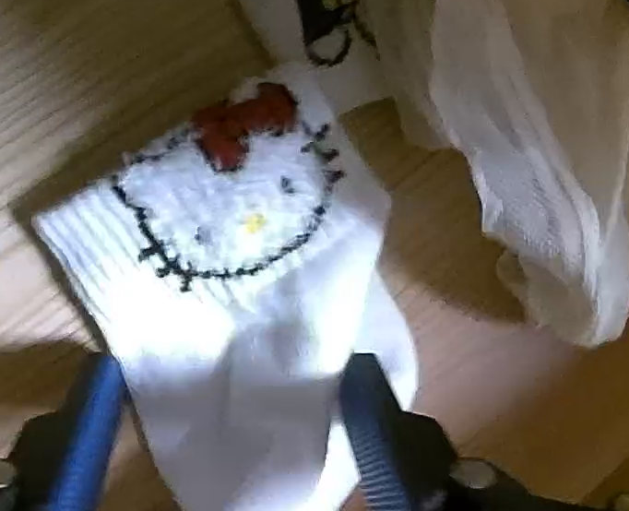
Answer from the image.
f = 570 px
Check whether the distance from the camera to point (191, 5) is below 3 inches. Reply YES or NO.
NO
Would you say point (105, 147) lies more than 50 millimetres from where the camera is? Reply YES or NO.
YES
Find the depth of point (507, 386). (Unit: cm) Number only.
15.5
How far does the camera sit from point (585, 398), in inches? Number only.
6.3
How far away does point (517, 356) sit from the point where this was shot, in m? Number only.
0.154
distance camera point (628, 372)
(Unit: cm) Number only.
16.2
